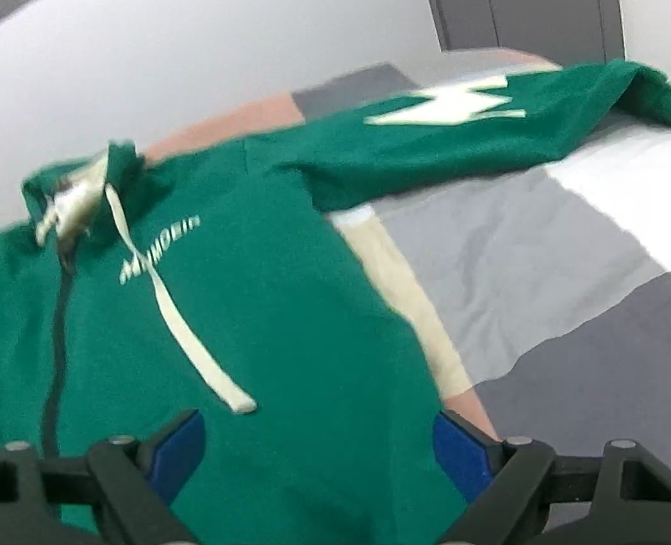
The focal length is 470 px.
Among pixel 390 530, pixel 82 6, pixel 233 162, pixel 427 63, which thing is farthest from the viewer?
pixel 82 6

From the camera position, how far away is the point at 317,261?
336 mm

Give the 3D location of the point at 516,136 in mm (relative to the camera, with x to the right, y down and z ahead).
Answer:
(177, -136, 432)

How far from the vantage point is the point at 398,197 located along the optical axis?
1.394ft

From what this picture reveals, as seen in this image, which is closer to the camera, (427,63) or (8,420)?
(8,420)

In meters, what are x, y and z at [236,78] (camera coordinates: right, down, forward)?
(-0.347, -0.700, 1.580)

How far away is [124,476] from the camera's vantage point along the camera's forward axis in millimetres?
74

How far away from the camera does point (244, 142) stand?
572 millimetres

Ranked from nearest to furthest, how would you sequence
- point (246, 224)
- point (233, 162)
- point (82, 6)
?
point (246, 224) < point (233, 162) < point (82, 6)

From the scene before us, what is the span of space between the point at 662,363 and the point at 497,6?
1440 millimetres

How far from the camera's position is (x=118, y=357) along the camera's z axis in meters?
0.36

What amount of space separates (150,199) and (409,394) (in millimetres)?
437

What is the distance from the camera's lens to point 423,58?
70.1cm

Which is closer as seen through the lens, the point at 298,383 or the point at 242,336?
the point at 298,383

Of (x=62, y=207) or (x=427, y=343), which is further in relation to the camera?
(x=62, y=207)

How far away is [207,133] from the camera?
0.64 m

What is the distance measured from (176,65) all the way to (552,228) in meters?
1.52

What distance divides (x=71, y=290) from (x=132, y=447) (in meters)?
0.46

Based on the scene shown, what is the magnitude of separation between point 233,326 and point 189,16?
1493mm

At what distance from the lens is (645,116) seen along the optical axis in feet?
1.34

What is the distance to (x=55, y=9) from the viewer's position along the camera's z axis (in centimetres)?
124.2

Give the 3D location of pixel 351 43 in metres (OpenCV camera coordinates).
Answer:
(0.065, -0.859, 1.634)

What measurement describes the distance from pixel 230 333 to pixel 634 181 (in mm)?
359
